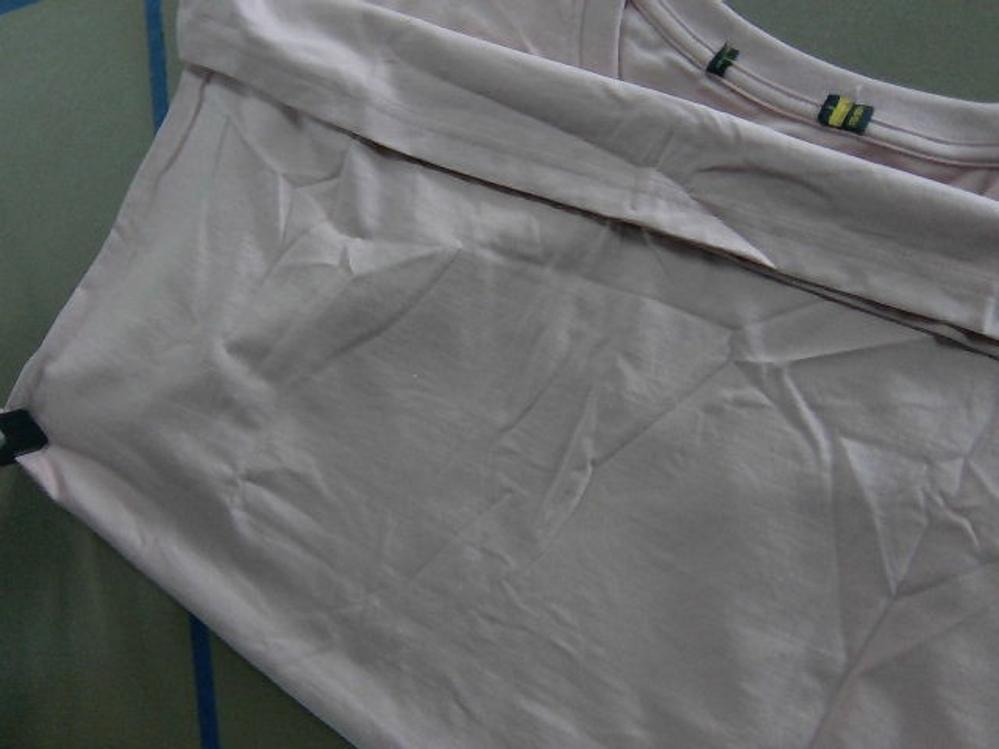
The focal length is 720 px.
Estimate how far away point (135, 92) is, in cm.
35.6
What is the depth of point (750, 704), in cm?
27.0
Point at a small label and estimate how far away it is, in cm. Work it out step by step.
Location: (845, 116)
Edges: (822, 107), (868, 122)
Apparent span = √((868 − 822)² + (122 − 107)²) = 48 px
Physical span ≈ 1.8 cm
Depth = focal length × physical span ÷ apparent span = 720 × 1.8 ÷ 48 = 27.0 cm
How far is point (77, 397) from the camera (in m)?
0.36
